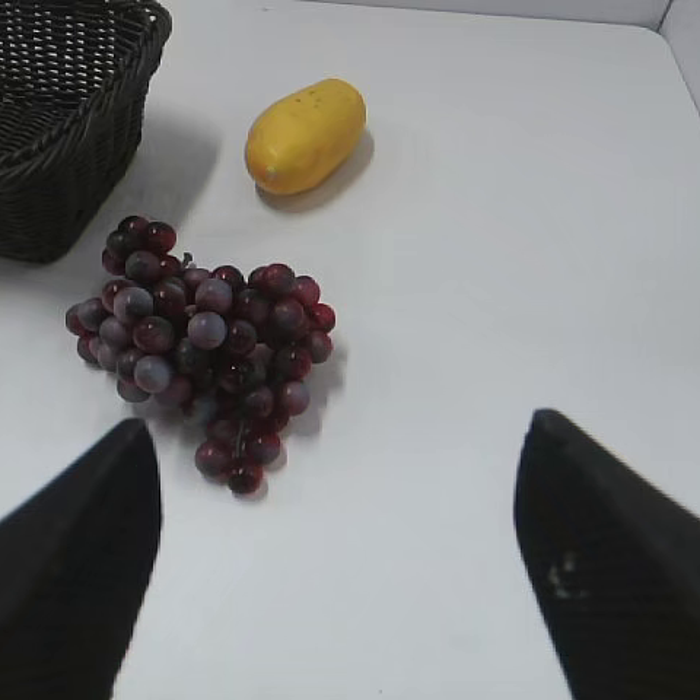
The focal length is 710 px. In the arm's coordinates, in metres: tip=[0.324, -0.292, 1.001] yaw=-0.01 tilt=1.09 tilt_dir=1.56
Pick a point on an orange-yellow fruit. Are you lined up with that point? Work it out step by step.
Orange-yellow fruit: at (304, 136)
Going straight down, the gripper lands: below the image
Offset right in the image ≈ -0.018 m
Offset up in the image ≈ 0.335 m
Image right, in the arm's axes = (cos(yaw), sin(yaw)) = (cos(-0.01), sin(-0.01)) = (1.000, -0.010)
Image up, in the arm's axes = (-sin(yaw), cos(yaw)) = (0.010, 1.000)
Move = offset right × image right + offset up × image up = -0.018 × (1.000, -0.010) + 0.335 × (0.010, 1.000) = (-0.015, 0.335) m
New position = tip + move = (0.324, -0.292) + (-0.015, 0.335) = (0.309, 0.043) m
Length of the move = √((-0.015)² + 0.335²) = 0.335 m
Lined up (within 0.02 m)? 0.335 ≥ 0.02, so no
